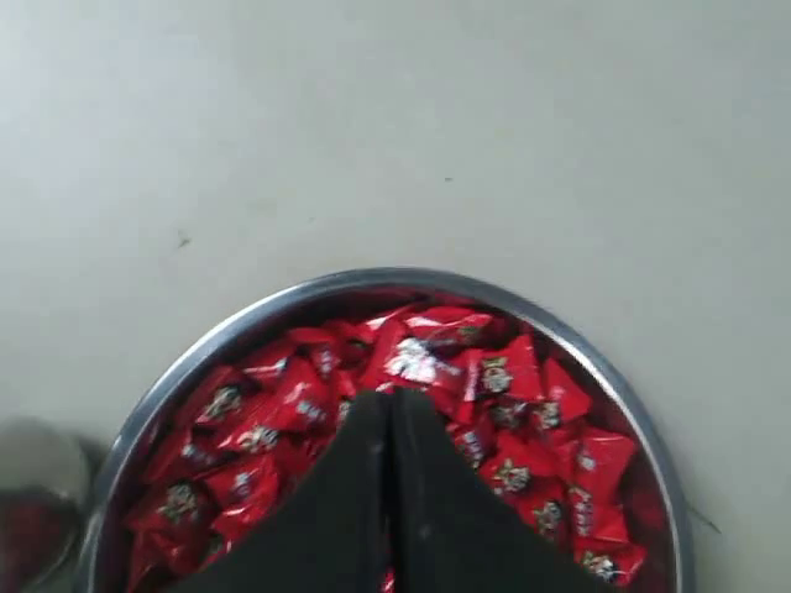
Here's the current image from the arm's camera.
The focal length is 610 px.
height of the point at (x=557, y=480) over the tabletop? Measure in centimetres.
Around 1.6 cm
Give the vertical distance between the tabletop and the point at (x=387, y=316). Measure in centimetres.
Around 2.1 cm
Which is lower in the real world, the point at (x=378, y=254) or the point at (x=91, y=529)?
The point at (x=378, y=254)
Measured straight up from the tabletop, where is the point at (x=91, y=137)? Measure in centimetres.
Around 0.0 cm
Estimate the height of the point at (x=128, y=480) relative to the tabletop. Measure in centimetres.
Around 3.3 cm
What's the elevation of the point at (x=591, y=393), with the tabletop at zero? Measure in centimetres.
Around 3.0 cm
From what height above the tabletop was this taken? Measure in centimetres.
Around 28.1 cm
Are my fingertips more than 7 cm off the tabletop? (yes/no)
Yes
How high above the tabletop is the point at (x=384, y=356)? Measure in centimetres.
Around 2.7 cm
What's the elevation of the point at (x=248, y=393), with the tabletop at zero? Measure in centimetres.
Around 2.0 cm
